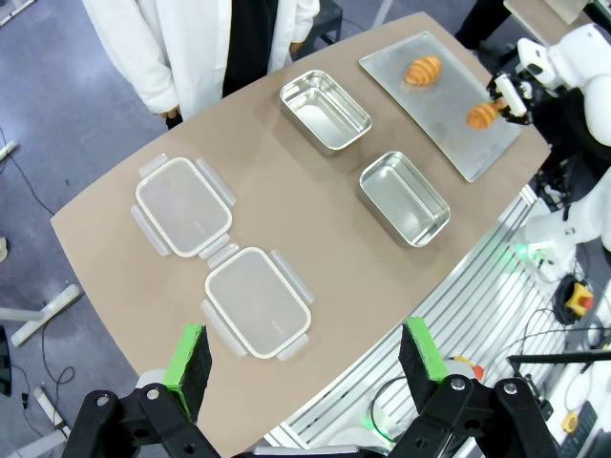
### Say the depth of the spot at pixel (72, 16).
66.1 inches

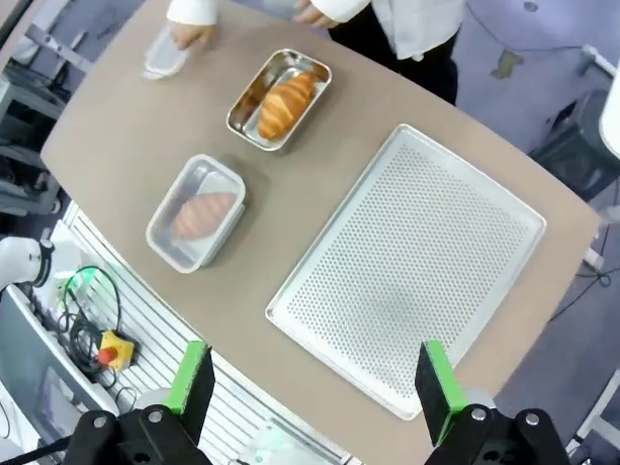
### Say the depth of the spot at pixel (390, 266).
23.0 inches

